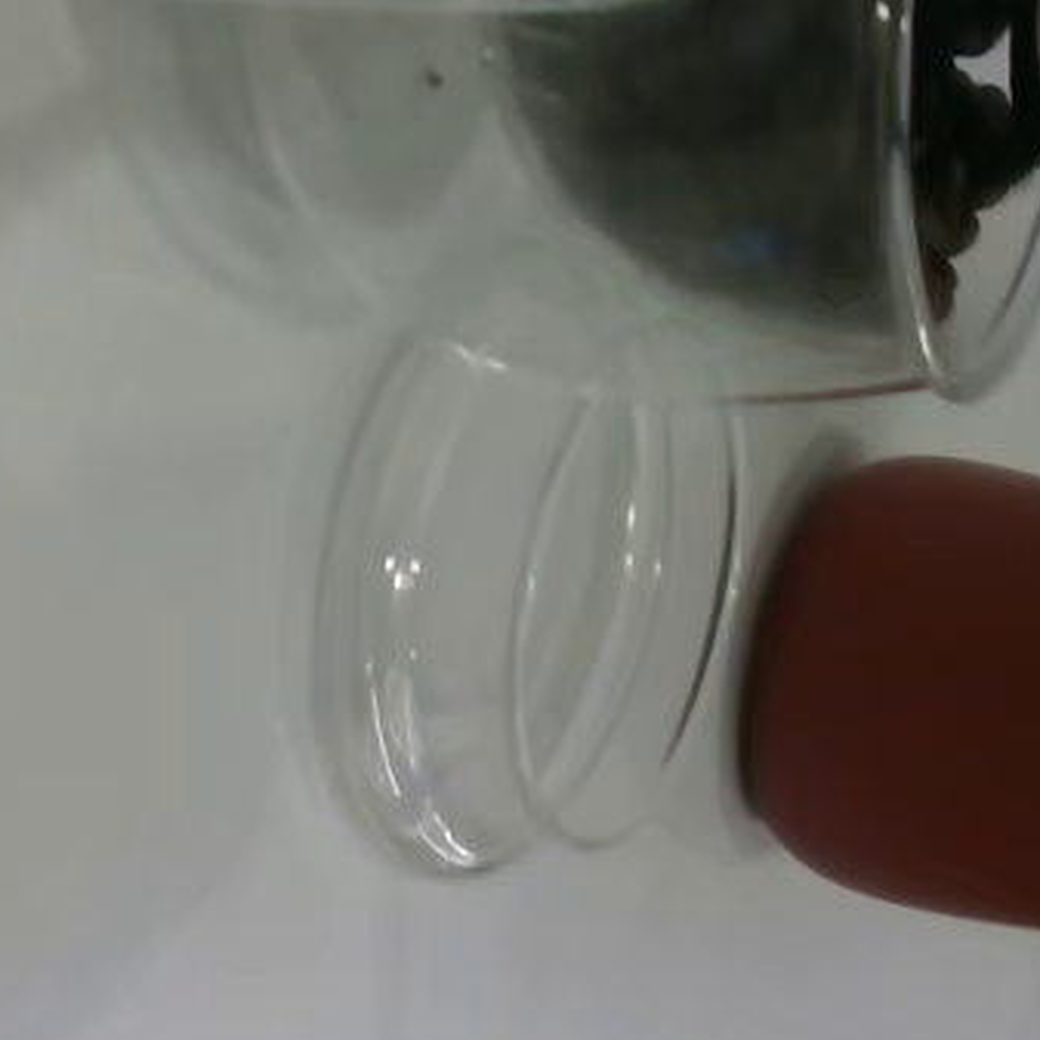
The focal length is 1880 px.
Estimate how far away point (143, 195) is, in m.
0.197
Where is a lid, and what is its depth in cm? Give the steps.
Location: (520, 566)
Opposite edges: (443, 873), (555, 385)
Span in the image = sqrt((555 - 443)^2 + (873 - 385)^2) = 501 px
True span ≈ 7.4 cm
Depth = focal length * true span / span in the image = 1880 * 7.4 / 501 = 27.8 cm
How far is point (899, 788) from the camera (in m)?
0.362
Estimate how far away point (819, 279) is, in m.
0.174
